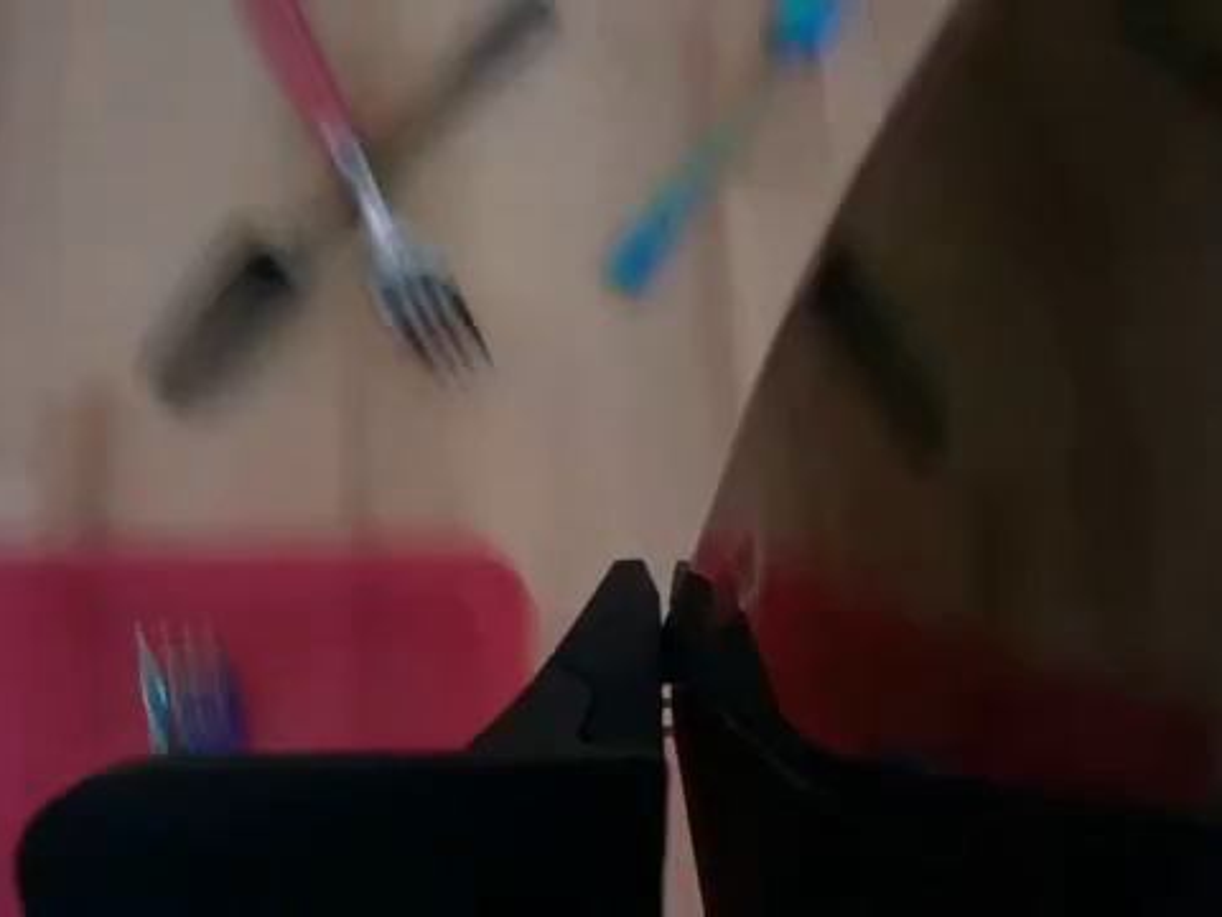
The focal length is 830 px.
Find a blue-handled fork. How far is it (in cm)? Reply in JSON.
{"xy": [184, 689], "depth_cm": 25.1}
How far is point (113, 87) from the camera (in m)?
0.279
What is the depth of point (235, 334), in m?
0.273
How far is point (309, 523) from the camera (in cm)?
26.8
